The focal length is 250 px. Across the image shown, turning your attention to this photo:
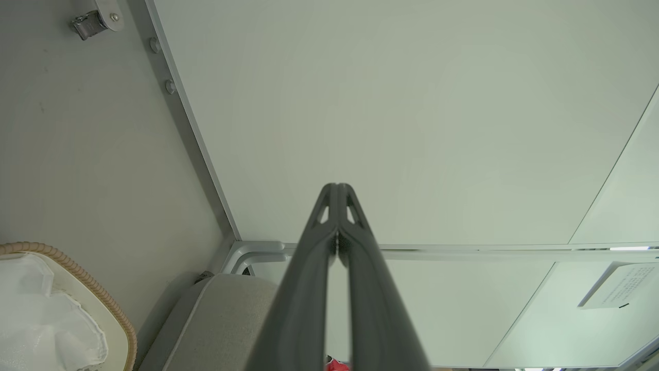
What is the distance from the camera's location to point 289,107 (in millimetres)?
602

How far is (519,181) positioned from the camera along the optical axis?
0.646 metres

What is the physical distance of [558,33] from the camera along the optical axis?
1.476ft

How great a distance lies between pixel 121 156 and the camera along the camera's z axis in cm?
50.8

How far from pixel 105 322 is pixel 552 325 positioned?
1.474 m

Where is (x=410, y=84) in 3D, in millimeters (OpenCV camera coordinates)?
(173, -204, 543)

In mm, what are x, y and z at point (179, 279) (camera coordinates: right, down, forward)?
(-406, 273, 678)

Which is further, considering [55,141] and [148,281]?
[148,281]

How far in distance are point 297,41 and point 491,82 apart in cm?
40.9

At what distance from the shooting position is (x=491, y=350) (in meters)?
1.177

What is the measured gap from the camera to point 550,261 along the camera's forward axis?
0.793m

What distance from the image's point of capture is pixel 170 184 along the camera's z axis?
0.648 meters

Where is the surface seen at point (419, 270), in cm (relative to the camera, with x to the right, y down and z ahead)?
(31.3, 32.0, 88.2)

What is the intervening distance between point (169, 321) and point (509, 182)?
2.963ft

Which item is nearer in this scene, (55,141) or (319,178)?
(55,141)

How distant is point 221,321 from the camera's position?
1.809 ft

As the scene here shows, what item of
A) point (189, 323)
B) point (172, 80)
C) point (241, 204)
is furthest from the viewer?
point (241, 204)

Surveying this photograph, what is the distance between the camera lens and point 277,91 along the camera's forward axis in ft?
1.907

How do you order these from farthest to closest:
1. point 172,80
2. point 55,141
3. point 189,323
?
point 172,80
point 189,323
point 55,141

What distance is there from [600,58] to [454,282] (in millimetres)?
751

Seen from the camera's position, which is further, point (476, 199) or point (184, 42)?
point (476, 199)

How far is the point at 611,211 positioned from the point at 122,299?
1230mm

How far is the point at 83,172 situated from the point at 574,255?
4.180 ft
